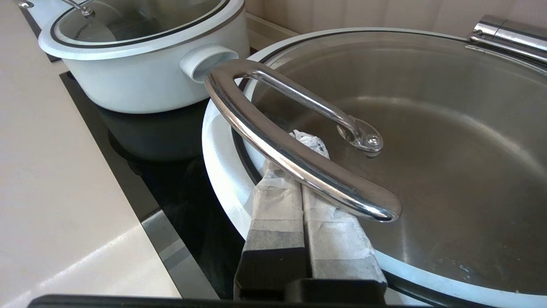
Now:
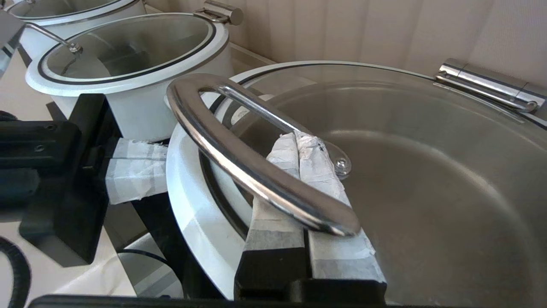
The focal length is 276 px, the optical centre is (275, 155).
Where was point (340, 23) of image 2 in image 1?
out of view
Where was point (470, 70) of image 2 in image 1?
[510, 27]
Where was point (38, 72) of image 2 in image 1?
[51, 37]
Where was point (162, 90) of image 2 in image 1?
[177, 56]
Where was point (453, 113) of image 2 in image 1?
[488, 73]
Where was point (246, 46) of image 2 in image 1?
[260, 14]
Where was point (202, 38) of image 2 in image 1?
[215, 4]
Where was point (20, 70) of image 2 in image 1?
[32, 41]
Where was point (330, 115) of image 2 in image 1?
[355, 77]
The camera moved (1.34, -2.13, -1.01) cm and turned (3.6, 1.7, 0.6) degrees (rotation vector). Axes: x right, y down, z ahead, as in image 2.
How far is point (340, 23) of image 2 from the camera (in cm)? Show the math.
In image 1: out of view, so can't triangulate
Depth by eye: about 43.4 cm
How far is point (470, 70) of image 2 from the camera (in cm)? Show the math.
In image 1: (510, 27)
Lens distortion: small
With the camera's turn undone = (510, 27) rotated by (-3.6, -1.7, -0.6) degrees = (489, 48)
Shift in y = 48 - 70 = -22 px
Pixels from centre = 48 - 155 = -107 px
Depth = (focal length * move down - pixels from centre * move ahead) / shift = (276 * (-2.13) - (-107) * (-1.01)) / (-22) = (-587.88 - 108.07) / (-22) = -695.95 / (-22) = 31.6 cm
